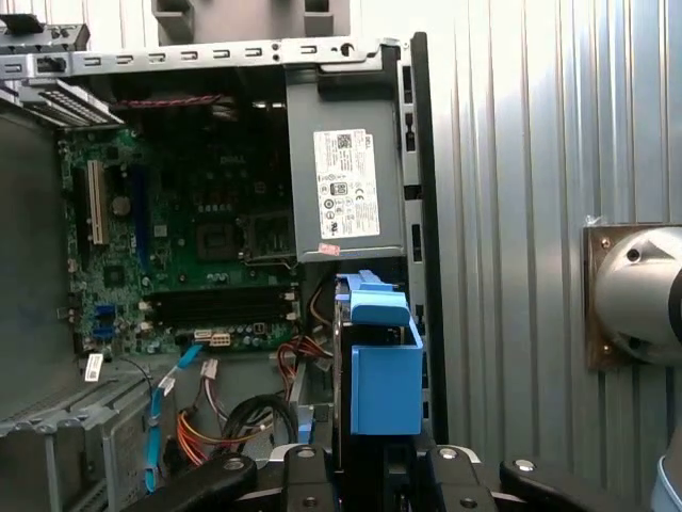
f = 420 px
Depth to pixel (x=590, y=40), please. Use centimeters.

46.9 cm

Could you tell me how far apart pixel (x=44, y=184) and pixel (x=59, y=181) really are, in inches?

0.8 in

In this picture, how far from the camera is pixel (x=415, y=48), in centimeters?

29.3 cm

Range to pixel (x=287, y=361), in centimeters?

44.9 cm

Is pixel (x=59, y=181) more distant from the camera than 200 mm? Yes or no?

yes

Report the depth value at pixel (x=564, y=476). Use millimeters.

101 mm

